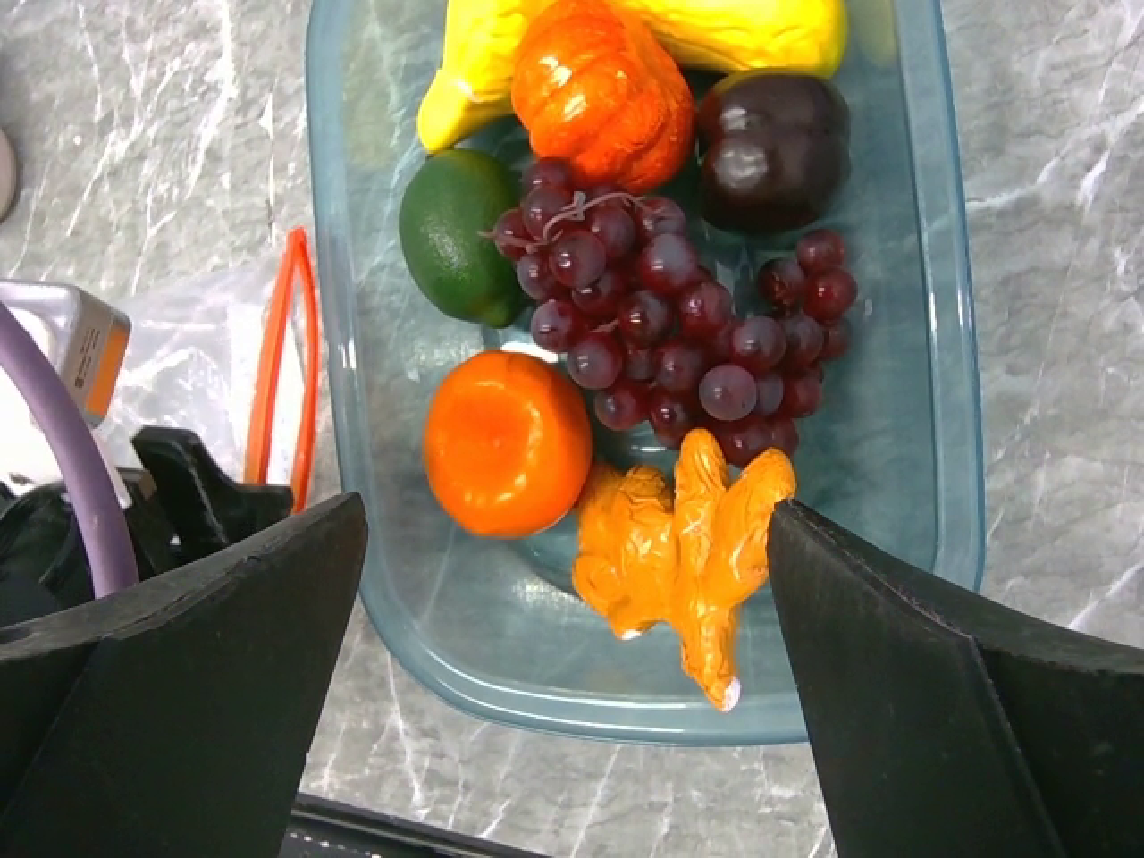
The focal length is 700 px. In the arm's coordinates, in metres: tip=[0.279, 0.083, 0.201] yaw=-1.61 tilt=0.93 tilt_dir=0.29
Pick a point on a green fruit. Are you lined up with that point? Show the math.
Green fruit: pixel (462, 188)
Where the gripper would land if it went straight down: (703, 471)
Error right in the picture ≈ -0.108 m
Error up in the picture ≈ 0.119 m
Picture right, in the arm's axes = (cos(yaw), sin(yaw)) = (cos(-1.61), sin(-1.61)) = (-0.039, -0.999)
Picture up, in the arm's axes = (-sin(yaw), cos(yaw)) = (0.999, -0.039)
Move = error right × picture right + error up × picture up = -0.108 × (-0.039, -0.999) + 0.119 × (0.999, -0.039) = (0.123, 0.103) m
Target = tip + move = (0.279, 0.083) + (0.123, 0.103) = (0.402, 0.186) m
Distance to move = √(0.123² + 0.103²) = 0.160 m
Lined up (within 0.02 m)? 0.160 ≥ 0.02, so no
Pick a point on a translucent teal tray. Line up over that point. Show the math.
Translucent teal tray: pixel (483, 617)
Where the gripper would land if it went straight down: (703, 471)
Error right in the picture ≈ -0.136 m
Error up in the picture ≈ -0.088 m
Picture right, in the arm's axes = (cos(yaw), sin(yaw)) = (cos(-1.61), sin(-1.61)) = (-0.039, -0.999)
Picture up, in the arm's axes = (-sin(yaw), cos(yaw)) = (0.999, -0.039)
Move = error right × picture right + error up × picture up = -0.136 × (-0.039, -0.999) + (-0.088) × (0.999, -0.039) = (-0.083, 0.139) m
Target = tip + move = (0.279, 0.083) + (-0.083, 0.139) = (0.196, 0.222) m
Distance to move = √((-0.083)² + 0.139²) = 0.162 m
Lined up already (within 0.02 m)? 0.162 ≥ 0.02, so no
